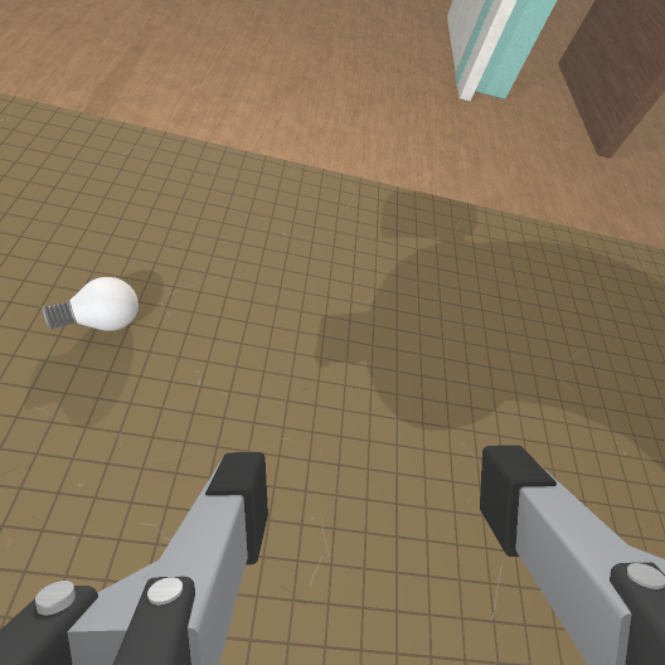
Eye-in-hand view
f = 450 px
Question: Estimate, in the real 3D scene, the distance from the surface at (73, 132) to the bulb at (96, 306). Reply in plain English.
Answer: My estimate is 0.17 m.

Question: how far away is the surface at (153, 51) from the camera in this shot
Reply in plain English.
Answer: About 1.73 m.

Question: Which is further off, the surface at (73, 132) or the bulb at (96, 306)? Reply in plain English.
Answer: The surface at (73, 132) is further.

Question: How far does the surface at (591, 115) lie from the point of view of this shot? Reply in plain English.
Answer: Estimated at 2.09 m.

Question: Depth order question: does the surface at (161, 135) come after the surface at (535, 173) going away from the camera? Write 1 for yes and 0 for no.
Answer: 0

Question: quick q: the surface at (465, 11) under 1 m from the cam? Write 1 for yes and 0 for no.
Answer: 0

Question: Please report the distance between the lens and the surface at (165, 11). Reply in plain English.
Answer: Roughly 1.92 m.

